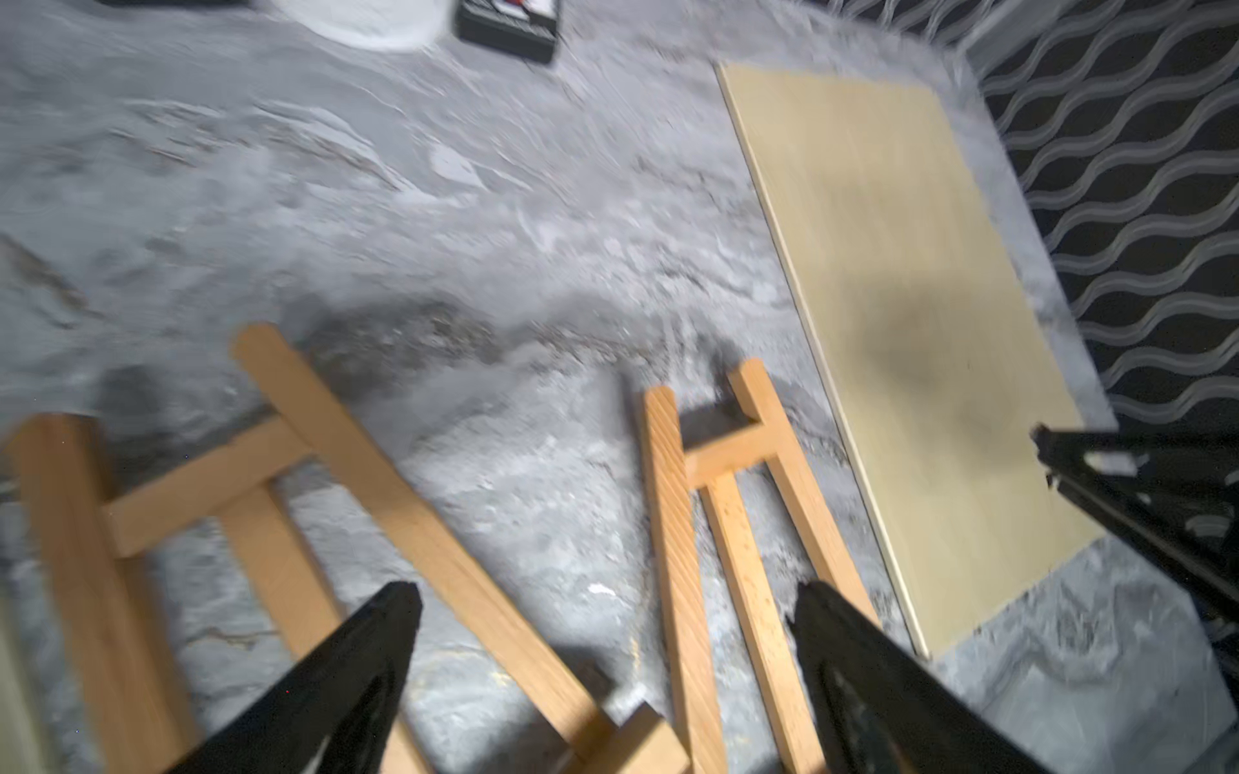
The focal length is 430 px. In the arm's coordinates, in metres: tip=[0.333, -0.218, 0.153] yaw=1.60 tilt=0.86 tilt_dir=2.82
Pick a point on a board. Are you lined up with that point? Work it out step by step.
Board: at (936, 361)
Where the gripper would land if lowered vertically: (508, 560)
Offset right in the picture ≈ 0.356 m
Offset up in the picture ≈ 0.140 m
Picture right, in the arm's axes = (cos(yaw), sin(yaw)) = (cos(1.60), sin(1.60)) = (-0.029, 1.000)
Picture up, in the arm's axes = (-sin(yaw), cos(yaw)) = (-1.000, -0.029)
Move = offset right * picture right + offset up * picture up = 0.356 * (-0.029, 1.000) + 0.140 * (-1.000, -0.029) = (-0.150, 0.352) m
New position = tip + move = (0.333, -0.218) + (-0.150, 0.352) = (0.183, 0.134) m
Length of the move = sqrt((-0.150)^2 + 0.352^2) = 0.383 m
Lined up (within 0.02 m)? 0.383 >= 0.02, so no
